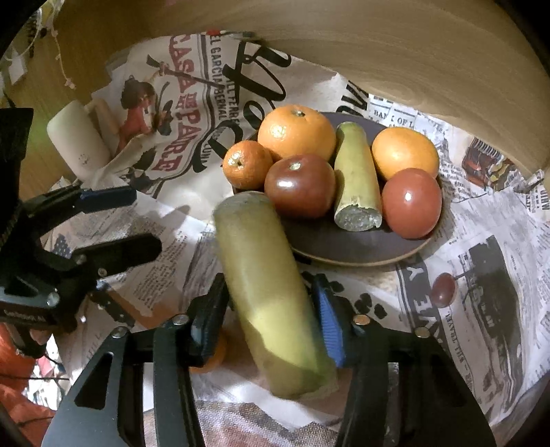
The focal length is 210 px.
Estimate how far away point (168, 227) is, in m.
0.174
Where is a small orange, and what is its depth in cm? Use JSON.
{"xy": [291, 131], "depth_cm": 14.6}
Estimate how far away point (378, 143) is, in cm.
15.0
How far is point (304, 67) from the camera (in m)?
0.204
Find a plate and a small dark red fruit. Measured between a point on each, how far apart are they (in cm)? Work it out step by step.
Plate: pixel (319, 239), depth: about 13.7 cm
Small dark red fruit: pixel (300, 183), depth: about 12.3 cm
Difference across the image: about 3.7 cm
Depth difference = 13.7 - 12.3 = 1.4 cm
Straight-line distance = sqrt(difference across the image^2 + depth difference^2) = sqrt(3.7^2 + 1.4^2) = 4.0 cm
